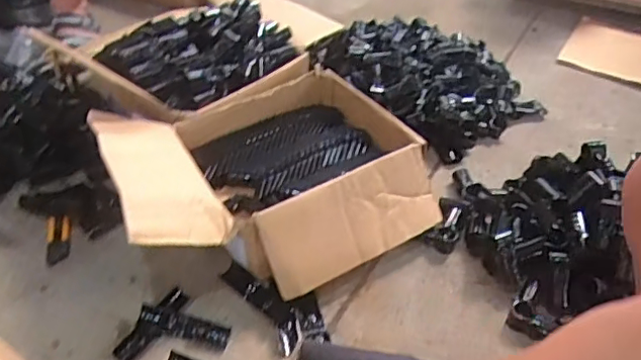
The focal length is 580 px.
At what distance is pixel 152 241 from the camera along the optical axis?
0.734 metres

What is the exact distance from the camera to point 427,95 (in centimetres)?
116.7

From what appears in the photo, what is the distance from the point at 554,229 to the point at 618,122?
1.608 ft

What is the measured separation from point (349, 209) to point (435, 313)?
195 mm

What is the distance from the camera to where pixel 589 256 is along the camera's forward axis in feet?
2.740

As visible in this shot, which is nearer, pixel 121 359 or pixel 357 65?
pixel 121 359

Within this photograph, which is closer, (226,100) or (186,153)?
(186,153)

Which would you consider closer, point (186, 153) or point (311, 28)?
point (186, 153)

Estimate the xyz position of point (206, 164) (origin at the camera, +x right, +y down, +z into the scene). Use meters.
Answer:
(-0.211, -0.029, 1.074)

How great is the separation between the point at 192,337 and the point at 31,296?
0.877 feet

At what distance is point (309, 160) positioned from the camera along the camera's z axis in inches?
39.43

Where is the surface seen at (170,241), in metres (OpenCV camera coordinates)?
(-0.192, 0.078, 0.743)

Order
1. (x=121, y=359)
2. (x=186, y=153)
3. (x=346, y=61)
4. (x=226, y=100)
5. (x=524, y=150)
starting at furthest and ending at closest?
(x=346, y=61), (x=524, y=150), (x=226, y=100), (x=186, y=153), (x=121, y=359)

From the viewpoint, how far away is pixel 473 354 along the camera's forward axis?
0.798 meters

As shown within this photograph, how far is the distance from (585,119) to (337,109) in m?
0.548

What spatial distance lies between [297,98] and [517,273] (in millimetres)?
506

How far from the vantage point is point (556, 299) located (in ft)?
2.760

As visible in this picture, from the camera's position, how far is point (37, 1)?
171.9cm

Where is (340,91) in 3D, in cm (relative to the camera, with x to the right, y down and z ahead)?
(3.7, -16.7, 109.3)

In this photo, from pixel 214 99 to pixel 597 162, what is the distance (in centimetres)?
68.6

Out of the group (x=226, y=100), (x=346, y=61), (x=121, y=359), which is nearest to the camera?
(x=121, y=359)

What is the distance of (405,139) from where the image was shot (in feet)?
3.143

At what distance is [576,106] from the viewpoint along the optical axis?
127.7 centimetres
